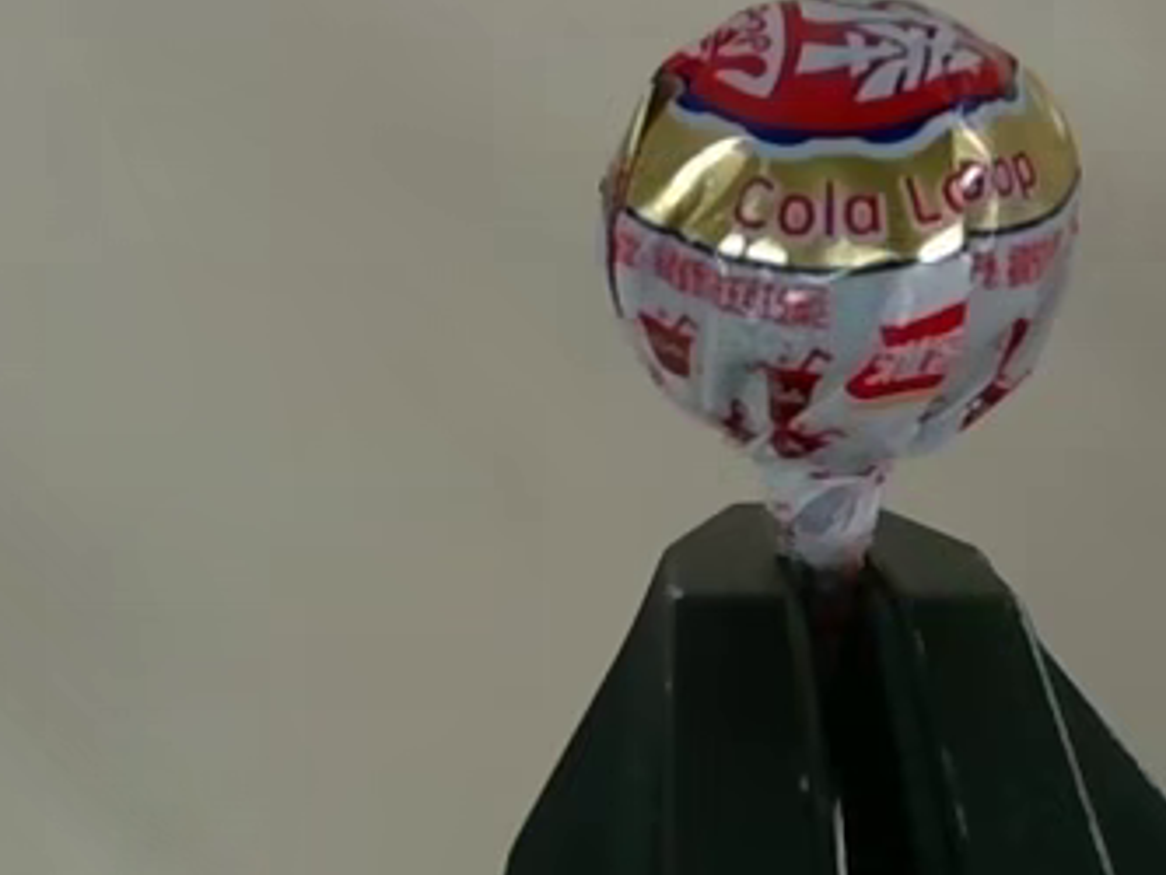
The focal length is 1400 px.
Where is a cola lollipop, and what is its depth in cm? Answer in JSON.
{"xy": [838, 222], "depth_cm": 7.5}
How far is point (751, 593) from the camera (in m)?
0.080
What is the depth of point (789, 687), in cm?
7.3
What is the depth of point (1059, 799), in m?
0.066
